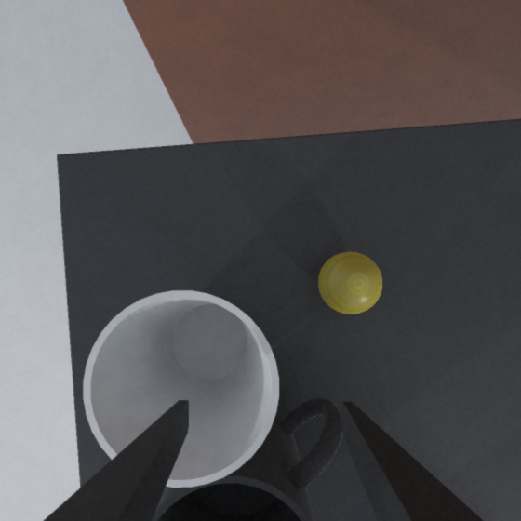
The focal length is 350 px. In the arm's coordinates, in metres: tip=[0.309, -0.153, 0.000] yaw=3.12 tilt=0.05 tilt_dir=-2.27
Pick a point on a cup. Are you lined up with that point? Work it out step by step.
Cup: pixel (184, 367)
Going straight down, the gripper lands at: (262, 387)
Offset right in the image ≈ -0.051 m
Offset up in the image ≈ -0.010 m, ignoring height (the point only appears above the landing spot because of the viewpoint)
Image right, in the arm's axes = (cos(yaw), sin(yaw)) = (cos(3.12), sin(3.12)) = (-1.000, 0.022)
Image up, in the arm's axes = (-sin(yaw), cos(yaw)) = (-0.022, -1.000)
Move = offset right · image right + offset up · image up = -0.051 · (-1.000, 0.022) + (-0.010) · (-0.022, -1.000) = (0.051, 0.009) m
Target = tip + move = (0.309, -0.153) + (0.051, 0.009) = (0.360, -0.144) m
Length of the move = √(0.051² + 0.009²) = 0.052 m
Lined up (within 0.02 m)? 0.052 ≥ 0.02, so no
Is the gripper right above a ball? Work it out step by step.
Ball: pixel (350, 283)
Going straight down, the gripper lands at: (262, 387)
Offset right in the image ≈ 0.052 m
Offset up in the image ≈ 0.047 m
Image right, in the arm's axes = (cos(yaw), sin(yaw)) = (cos(3.12), sin(3.12)) = (-1.000, 0.022)
Image up, in the arm's axes = (-sin(yaw), cos(yaw)) = (-0.022, -1.000)
Move = offset right · image right + offset up · image up = 0.052 · (-1.000, 0.022) + 0.047 · (-0.022, -1.000) = (-0.053, -0.046) m
Target = tip + move = (0.309, -0.153) + (-0.053, -0.046) = (0.256, -0.199) m
Length of the move = √((-0.053)² + (-0.046)²) = 0.070 m
Lined up (within 0.02 m)? 0.070 ≥ 0.02, so no
